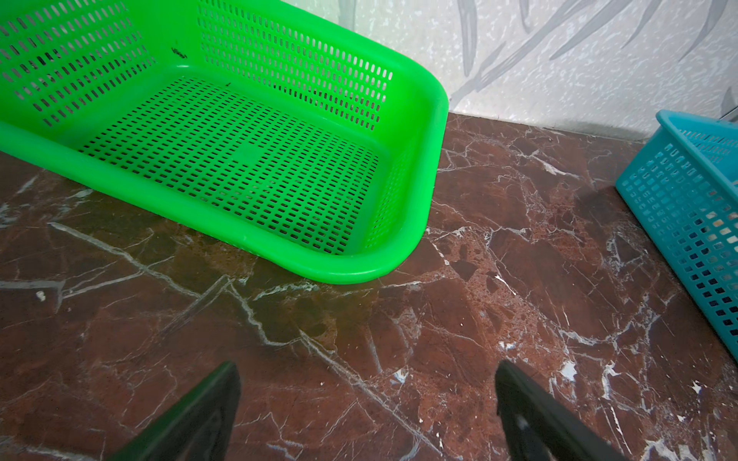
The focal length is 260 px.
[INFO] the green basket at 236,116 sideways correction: left: 155 millimeters
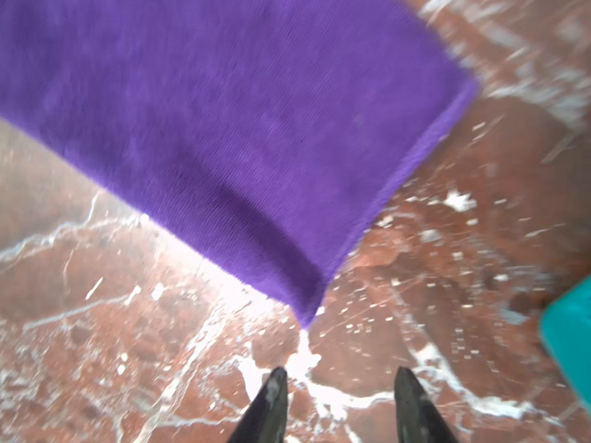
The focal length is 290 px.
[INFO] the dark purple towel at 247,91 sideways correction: left: 41 millimeters
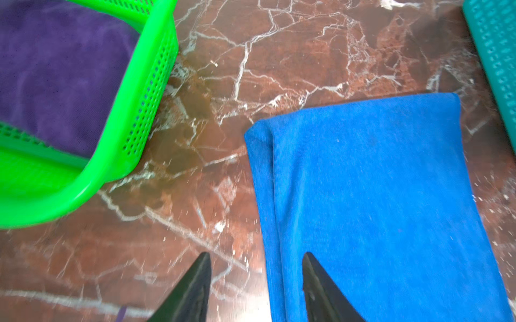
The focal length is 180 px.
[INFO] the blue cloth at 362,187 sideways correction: right: 140 millimeters
